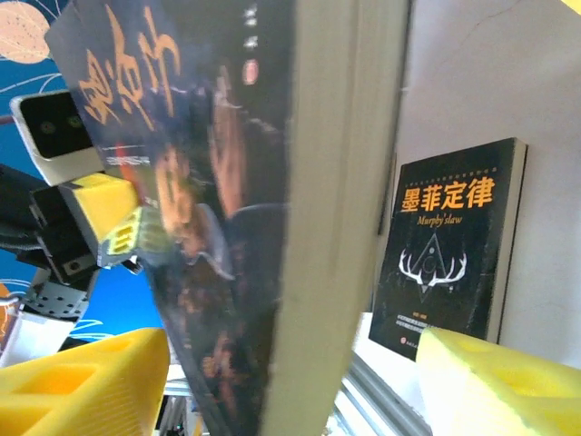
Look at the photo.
[request] Tell me the distance from the viewpoint to the spot at [402, 373].
[reply] 36.7 cm
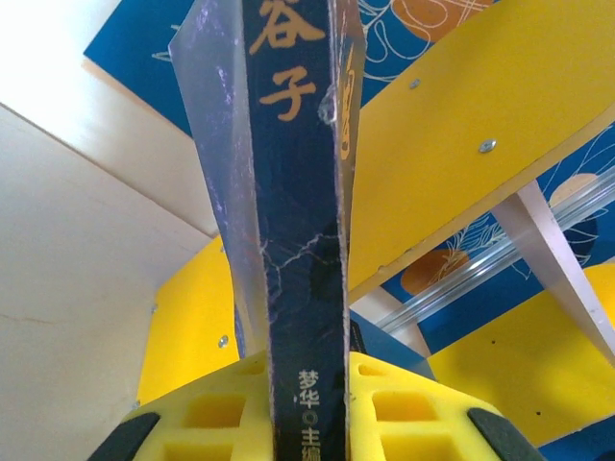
[request] Tell me the distance from the viewpoint to the spot at [146, 270].
[reply] 51.4 cm
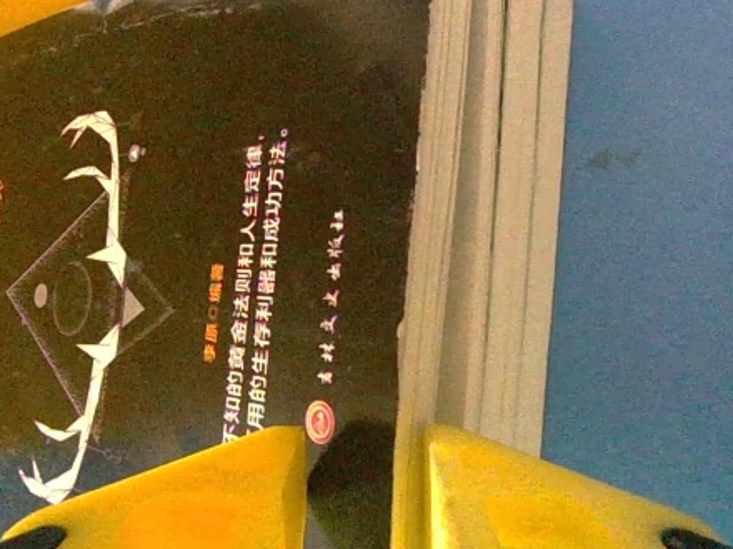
[request] Tell me the distance from the viewpoint to the spot at [665, 213].
[reply] 11.8 cm
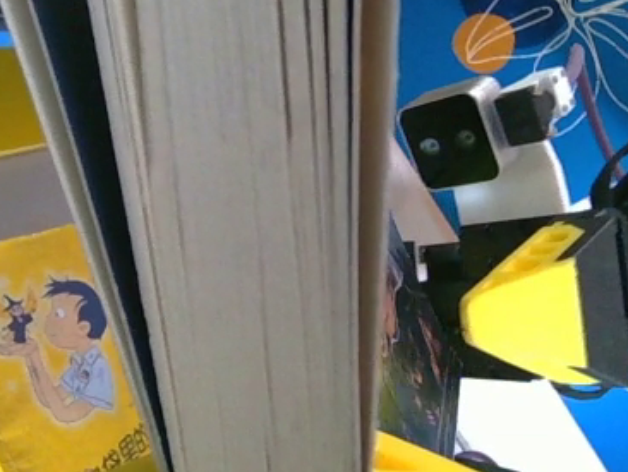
[request] Tell me the distance from the viewpoint to the spot at [16, 129].
[reply] 46.2 cm
